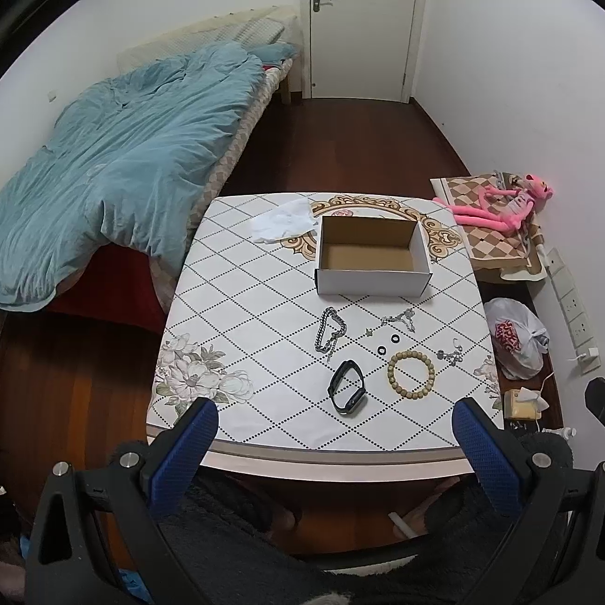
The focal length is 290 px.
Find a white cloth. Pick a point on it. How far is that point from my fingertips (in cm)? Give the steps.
Where the fingertips would meet: at (332, 390), depth ≈ 13.1 cm
White cloth: at (291, 219), depth ≈ 55.2 cm
Ahead = object depth − fingertip depth = 55.2 − 13.1 = 42.1 cm
Right of the fingertips ≈ -8.4 cm
Down from the fingertips ≈ -23.1 cm
Straight-line distance = √(ahead² + right² + down²) = √(42.1² + (-8.4)² + (-23.1)²) = 48.8 cm
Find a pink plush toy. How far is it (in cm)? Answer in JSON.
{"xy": [531, 190], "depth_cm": 75.8}
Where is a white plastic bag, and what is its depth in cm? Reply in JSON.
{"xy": [518, 332], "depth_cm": 74.0}
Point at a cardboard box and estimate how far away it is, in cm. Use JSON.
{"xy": [363, 255], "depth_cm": 51.9}
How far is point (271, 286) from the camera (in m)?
0.485
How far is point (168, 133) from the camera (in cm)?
52.0
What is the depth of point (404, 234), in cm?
50.4
